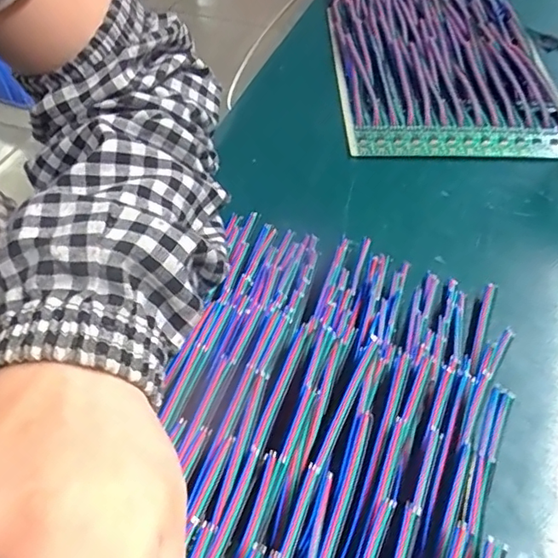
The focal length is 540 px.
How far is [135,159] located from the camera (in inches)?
10.06

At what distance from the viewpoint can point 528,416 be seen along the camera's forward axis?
0.26 metres

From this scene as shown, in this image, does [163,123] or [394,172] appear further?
[394,172]

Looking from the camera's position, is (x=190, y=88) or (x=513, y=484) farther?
(x=190, y=88)

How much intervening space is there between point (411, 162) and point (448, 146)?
29 millimetres

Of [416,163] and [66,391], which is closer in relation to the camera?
[66,391]

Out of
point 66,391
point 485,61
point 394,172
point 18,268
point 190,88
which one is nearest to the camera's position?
point 66,391

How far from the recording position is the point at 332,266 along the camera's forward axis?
0.28 meters

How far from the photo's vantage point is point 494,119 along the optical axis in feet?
1.26

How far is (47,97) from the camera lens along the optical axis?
0.903 feet

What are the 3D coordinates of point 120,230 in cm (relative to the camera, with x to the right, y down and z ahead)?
(-6.1, -1.8, 20.4)

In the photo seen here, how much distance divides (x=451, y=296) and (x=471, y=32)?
0.884ft

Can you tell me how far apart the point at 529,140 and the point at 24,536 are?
0.37m

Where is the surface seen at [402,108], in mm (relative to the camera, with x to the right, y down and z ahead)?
(88, -121, 394)

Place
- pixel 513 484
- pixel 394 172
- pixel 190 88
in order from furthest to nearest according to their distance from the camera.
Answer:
pixel 394 172 > pixel 190 88 > pixel 513 484

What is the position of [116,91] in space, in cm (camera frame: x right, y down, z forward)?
(-8.2, -9.4, 27.0)

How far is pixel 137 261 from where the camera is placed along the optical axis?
0.663 feet

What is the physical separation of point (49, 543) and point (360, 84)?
368 mm

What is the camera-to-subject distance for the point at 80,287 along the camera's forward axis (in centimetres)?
19.9

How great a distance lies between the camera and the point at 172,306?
21.6 centimetres

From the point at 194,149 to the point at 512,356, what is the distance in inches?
7.71

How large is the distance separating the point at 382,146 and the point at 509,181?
83 millimetres

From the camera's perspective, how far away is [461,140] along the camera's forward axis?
36.9 centimetres
